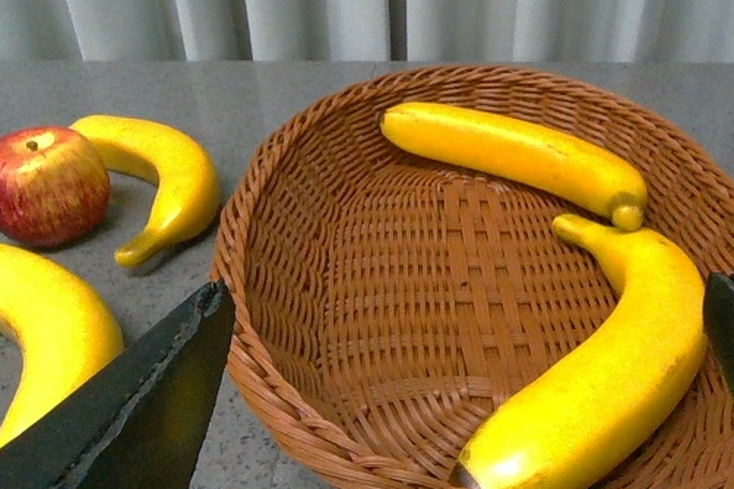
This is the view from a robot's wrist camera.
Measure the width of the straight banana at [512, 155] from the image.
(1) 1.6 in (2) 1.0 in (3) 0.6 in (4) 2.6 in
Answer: 1
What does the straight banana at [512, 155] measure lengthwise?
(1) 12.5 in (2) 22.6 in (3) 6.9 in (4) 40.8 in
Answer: 3
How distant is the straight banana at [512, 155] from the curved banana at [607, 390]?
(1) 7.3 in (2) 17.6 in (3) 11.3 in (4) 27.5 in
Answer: 1
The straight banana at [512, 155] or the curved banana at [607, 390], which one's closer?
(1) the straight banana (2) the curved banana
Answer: 2
